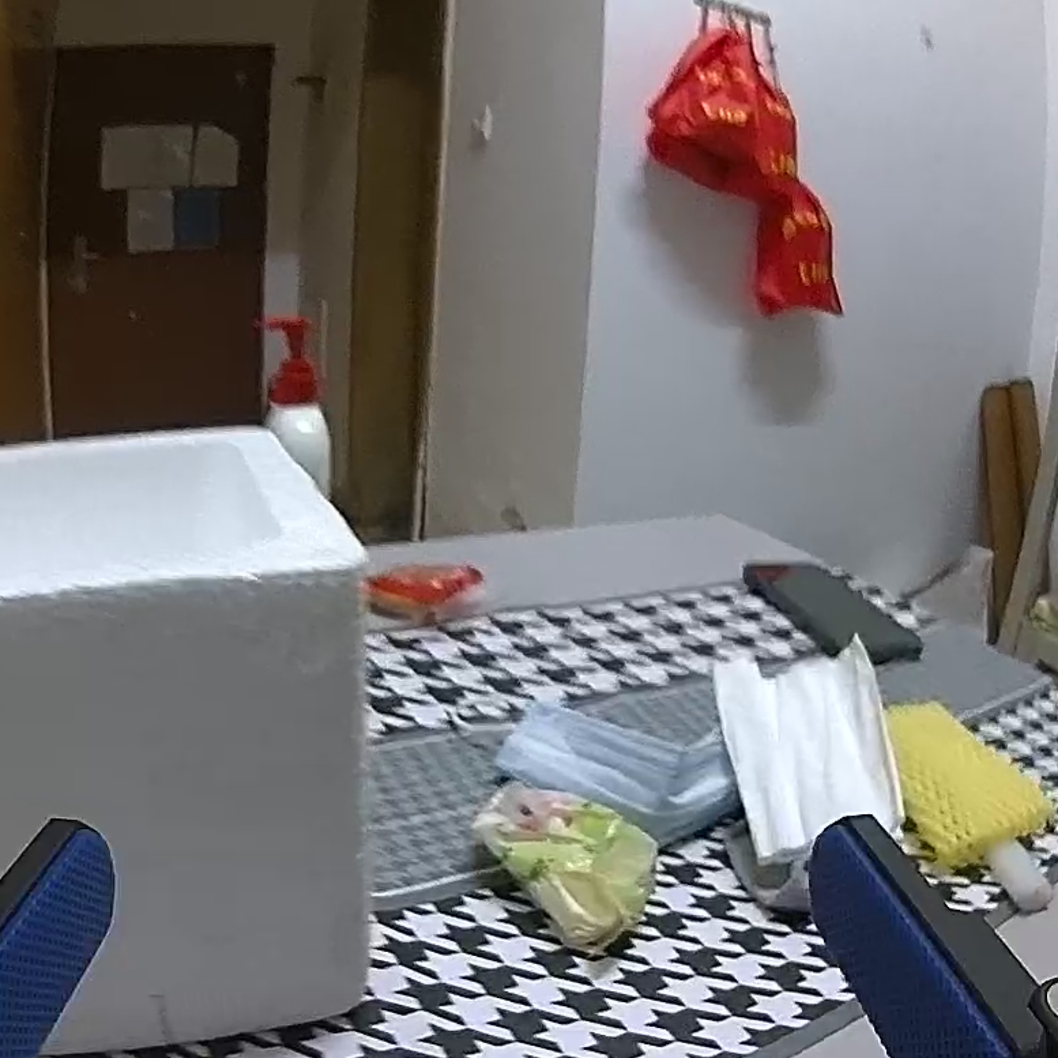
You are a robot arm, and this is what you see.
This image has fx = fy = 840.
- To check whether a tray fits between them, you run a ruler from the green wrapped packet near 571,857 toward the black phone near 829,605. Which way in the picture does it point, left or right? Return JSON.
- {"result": "right"}
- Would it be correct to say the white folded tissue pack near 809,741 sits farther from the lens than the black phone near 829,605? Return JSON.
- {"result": "no"}
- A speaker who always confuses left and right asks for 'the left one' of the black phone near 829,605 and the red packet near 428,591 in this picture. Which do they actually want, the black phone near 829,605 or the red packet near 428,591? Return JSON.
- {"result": "the black phone"}
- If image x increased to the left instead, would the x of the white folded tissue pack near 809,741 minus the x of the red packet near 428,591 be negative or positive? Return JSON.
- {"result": "negative"}
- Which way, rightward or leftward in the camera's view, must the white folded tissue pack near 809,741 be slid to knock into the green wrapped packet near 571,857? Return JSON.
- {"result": "leftward"}
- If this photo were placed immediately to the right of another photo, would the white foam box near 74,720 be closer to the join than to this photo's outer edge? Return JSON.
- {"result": "yes"}
